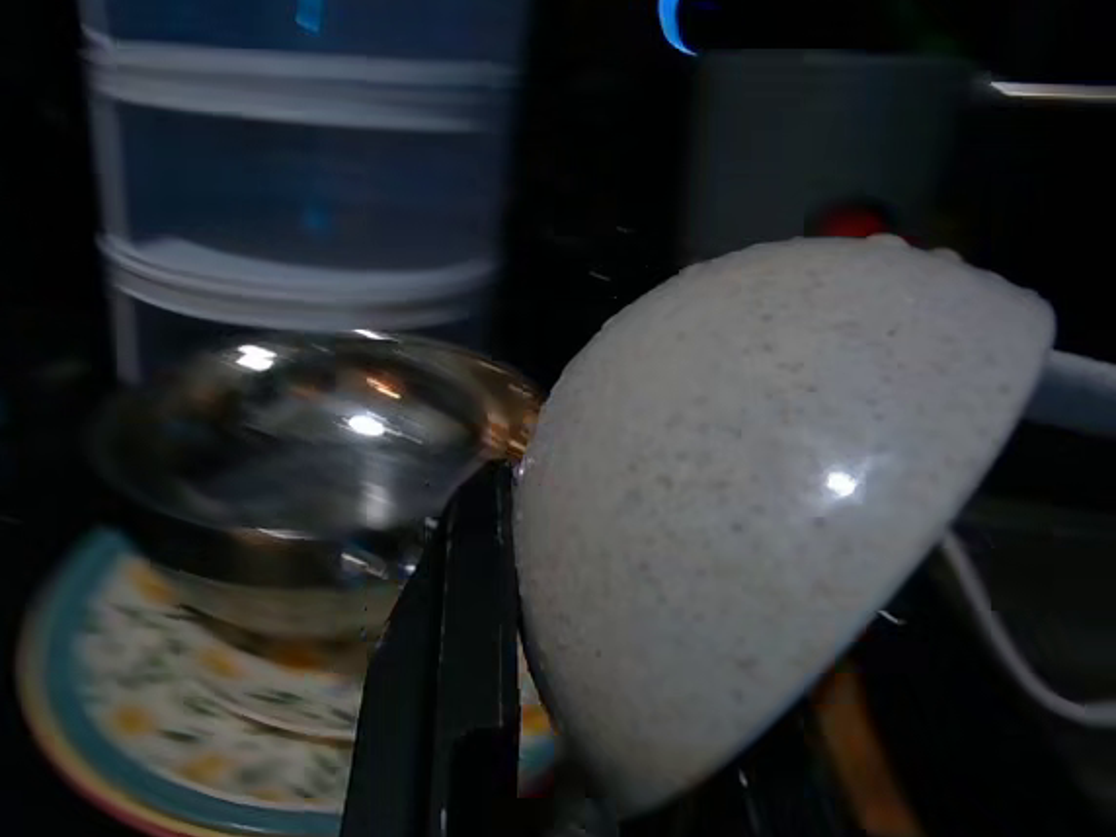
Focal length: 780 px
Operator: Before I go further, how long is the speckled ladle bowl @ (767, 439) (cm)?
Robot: close to 5.4 cm
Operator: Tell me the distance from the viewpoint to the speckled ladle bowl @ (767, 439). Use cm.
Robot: Estimated at 6.2 cm.
